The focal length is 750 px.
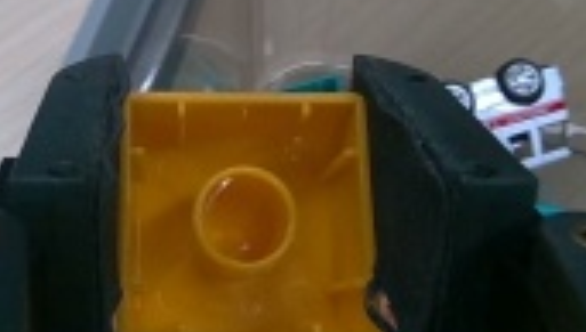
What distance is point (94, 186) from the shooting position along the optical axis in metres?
0.07

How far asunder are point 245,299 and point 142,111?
0.03 m

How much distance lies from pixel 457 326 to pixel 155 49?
0.12m

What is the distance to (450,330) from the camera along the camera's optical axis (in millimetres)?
83

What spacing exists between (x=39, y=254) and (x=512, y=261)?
1.88 inches

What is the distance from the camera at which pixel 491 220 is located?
79mm

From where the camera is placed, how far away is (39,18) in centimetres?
33.1

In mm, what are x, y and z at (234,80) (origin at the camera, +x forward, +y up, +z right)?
(279, 32, -22)

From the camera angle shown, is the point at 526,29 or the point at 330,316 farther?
the point at 526,29

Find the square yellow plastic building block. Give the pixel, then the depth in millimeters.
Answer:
(241, 220), 97 millimeters

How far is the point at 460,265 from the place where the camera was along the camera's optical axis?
3.15 inches

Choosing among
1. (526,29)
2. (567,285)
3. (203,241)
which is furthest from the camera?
(526,29)

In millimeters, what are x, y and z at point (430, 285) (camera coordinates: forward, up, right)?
(82, -12, 14)

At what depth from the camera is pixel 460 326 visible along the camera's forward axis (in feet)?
0.27

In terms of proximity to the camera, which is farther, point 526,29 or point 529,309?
point 526,29

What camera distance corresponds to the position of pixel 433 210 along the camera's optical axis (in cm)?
8.1

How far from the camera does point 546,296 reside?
0.244ft

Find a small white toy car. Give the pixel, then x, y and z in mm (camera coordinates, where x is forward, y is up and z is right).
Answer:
(522, 100), at (281, 24, 80)
